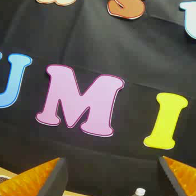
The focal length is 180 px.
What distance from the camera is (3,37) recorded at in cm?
78.8

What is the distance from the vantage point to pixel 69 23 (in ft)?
2.59

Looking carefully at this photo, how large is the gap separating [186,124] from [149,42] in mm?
477

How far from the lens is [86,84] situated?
2.582ft

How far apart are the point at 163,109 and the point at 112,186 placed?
48.1cm

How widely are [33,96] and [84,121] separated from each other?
26.3 centimetres

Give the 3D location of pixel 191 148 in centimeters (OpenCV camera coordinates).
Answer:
(45.3, 29.3, 79.1)

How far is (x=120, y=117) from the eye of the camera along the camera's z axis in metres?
0.78

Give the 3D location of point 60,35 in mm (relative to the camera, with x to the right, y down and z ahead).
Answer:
(-177, -325, 789)

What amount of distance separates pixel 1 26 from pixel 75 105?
24.00 inches

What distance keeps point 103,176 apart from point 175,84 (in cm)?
58.9

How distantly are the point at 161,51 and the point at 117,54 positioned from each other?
205 mm

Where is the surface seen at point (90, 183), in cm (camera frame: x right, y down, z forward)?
(-4.5, 46.6, 78.0)

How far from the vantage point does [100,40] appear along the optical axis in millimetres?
788

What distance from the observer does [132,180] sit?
0.78m

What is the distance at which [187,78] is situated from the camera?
0.79 metres

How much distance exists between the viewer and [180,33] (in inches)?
31.02

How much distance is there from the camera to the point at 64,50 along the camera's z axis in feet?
2.59
